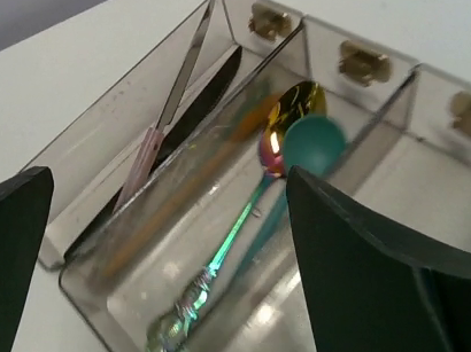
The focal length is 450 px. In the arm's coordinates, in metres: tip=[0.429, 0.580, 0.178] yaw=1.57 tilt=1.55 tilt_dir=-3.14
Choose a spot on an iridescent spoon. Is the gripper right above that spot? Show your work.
Iridescent spoon: at (168, 331)
Going straight down, the gripper lands at: (239, 308)
Offset right in the picture ~ -0.045 m
Offset up in the picture ~ -0.010 m
Picture right, in the arm's axes = (cos(yaw), sin(yaw)) = (cos(1.57), sin(1.57)) = (0.001, 1.000)
Picture up, in the arm's axes = (-sin(yaw), cos(yaw)) = (-1.000, 0.001)
Move = offset right * picture right + offset up * picture up = -0.045 * (0.001, 1.000) + (-0.010) * (-1.000, 0.001) = (0.010, -0.045) m
New position = tip + move = (0.429, 0.580) + (0.010, -0.045) = (0.439, 0.535) m
Distance to move = sqrt(0.010**2 + (-0.045)**2) = 0.046 m
Lined up (within 0.02 m)? 0.046 >= 0.02, so no
